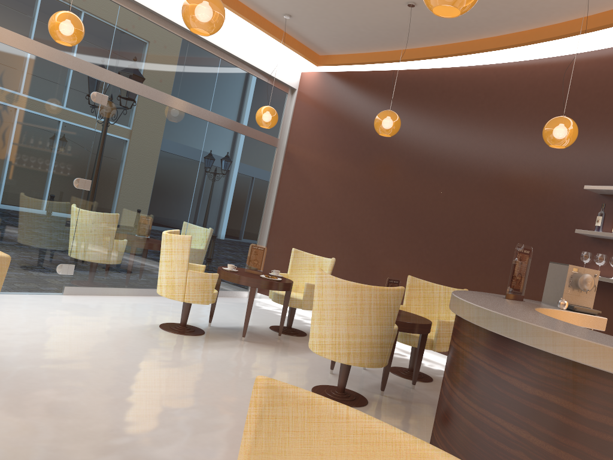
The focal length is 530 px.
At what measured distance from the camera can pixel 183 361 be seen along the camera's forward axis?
4510 mm

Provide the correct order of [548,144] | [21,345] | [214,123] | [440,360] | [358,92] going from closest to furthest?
1. [21,345]
2. [548,144]
3. [440,360]
4. [214,123]
5. [358,92]

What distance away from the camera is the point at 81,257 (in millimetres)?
6231

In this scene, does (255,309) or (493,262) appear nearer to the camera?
(493,262)

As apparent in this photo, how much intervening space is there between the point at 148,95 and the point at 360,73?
321 centimetres

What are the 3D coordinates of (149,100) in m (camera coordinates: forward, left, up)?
(6.62, 1.96, 1.62)

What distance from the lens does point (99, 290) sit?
6480mm

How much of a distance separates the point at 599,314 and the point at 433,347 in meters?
1.63

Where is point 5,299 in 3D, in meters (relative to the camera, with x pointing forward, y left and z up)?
(5.41, 3.06, -0.70)

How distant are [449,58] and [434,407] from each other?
4.57 metres

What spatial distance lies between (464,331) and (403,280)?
4178 millimetres

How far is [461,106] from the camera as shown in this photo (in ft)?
22.7

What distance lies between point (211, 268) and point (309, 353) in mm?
2786

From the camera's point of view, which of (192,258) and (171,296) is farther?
(192,258)

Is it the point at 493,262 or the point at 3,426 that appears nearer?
the point at 3,426

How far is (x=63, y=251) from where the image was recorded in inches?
238

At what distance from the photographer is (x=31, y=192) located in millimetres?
5649

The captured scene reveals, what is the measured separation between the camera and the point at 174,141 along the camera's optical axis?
7.02 m

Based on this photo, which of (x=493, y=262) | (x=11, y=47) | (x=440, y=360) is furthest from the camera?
(x=440, y=360)

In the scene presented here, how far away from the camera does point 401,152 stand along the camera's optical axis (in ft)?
24.4

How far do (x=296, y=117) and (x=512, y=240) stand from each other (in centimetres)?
410

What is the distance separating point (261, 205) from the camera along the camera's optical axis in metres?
8.61

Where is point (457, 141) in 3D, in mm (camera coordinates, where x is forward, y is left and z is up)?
(6898, -1956, 1155)
